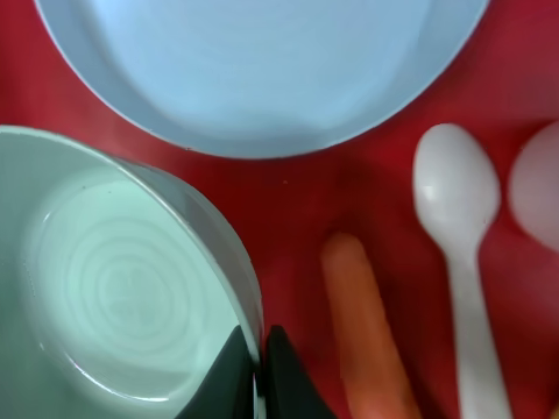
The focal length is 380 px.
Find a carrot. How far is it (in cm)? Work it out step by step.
Location: (372, 368)
Edges: (336, 339), (387, 322)
Size in pixels = √((387 − 336)² + (339 − 322)²) = 54 px
Physical size ≈ 2.2 cm
Depth = focal length × physical size ÷ size in pixels = 380 × 2.2 ÷ 54 = 15.5 cm
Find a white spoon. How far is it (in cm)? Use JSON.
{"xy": [457, 187], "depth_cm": 15.7}
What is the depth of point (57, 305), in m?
0.13
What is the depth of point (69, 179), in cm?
11.4
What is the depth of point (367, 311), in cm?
15.5
